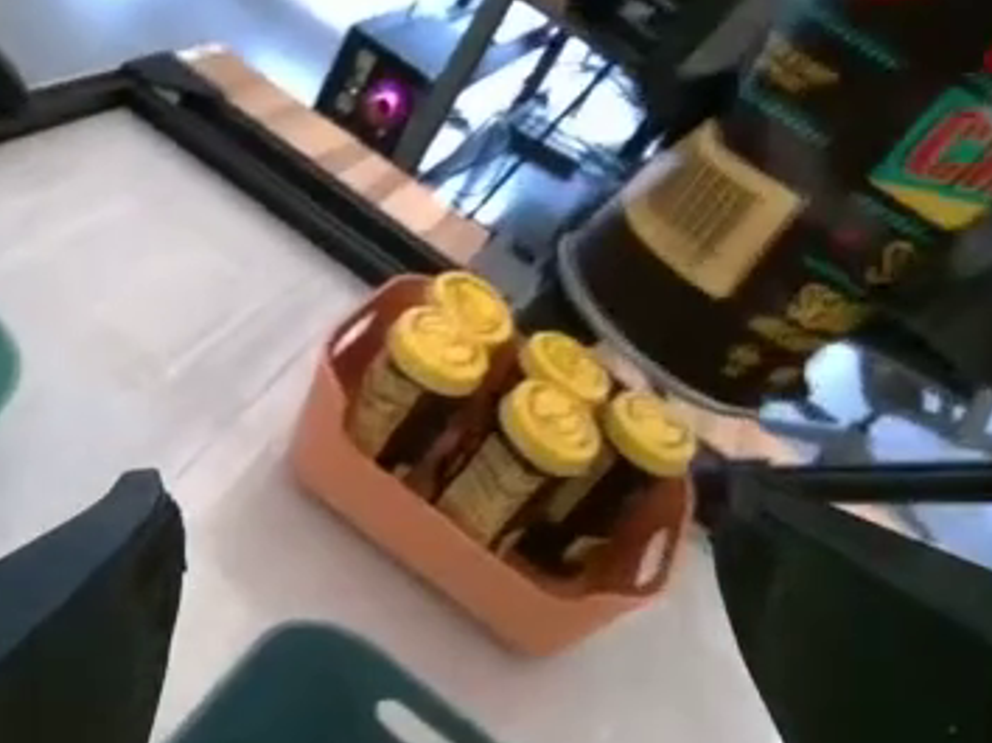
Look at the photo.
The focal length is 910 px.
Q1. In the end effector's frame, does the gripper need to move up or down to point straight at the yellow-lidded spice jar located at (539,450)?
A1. Down.

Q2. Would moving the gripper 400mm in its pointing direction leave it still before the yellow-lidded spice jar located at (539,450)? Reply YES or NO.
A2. NO.

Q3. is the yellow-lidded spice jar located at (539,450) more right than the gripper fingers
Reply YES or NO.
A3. YES.

